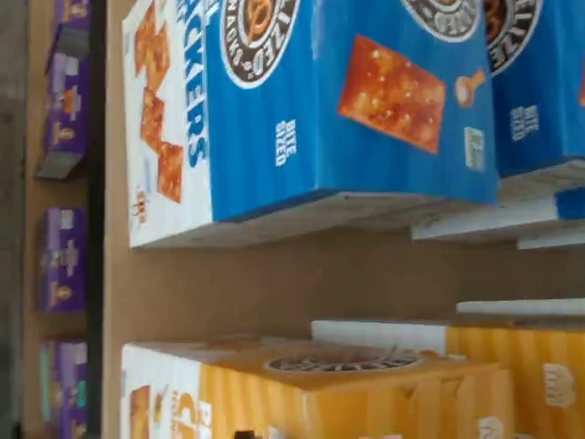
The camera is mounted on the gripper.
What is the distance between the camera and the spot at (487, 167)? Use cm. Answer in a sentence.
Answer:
The camera sees the spot at (487, 167) at a depth of 17.8 cm.
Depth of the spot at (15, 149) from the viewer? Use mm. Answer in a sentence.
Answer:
Looking through the camera, the spot at (15, 149) is about 969 mm away.
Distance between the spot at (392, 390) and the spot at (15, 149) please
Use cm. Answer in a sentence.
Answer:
The segment joining the spot at (392, 390) and the spot at (15, 149) has a length of 99.2 cm.
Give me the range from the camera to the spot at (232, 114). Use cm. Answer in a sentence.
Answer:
In camera coordinates, the spot at (232, 114) has a depth of 20.1 cm.
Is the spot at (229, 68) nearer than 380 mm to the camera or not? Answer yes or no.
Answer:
yes
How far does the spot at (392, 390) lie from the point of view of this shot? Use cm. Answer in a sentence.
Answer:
The distance from the camera to the spot at (392, 390) is 14.5 cm.
